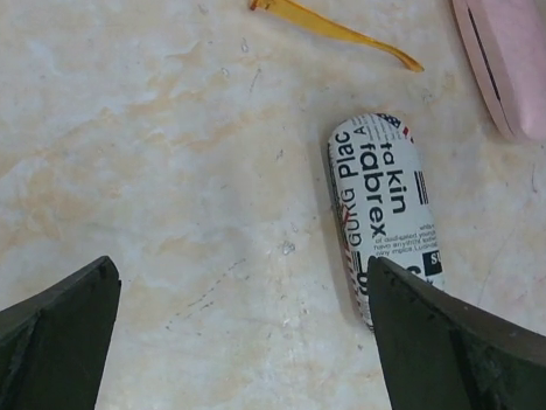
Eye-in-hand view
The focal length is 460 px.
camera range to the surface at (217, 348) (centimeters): 29
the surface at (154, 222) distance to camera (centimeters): 29
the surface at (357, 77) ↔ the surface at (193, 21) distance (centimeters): 13
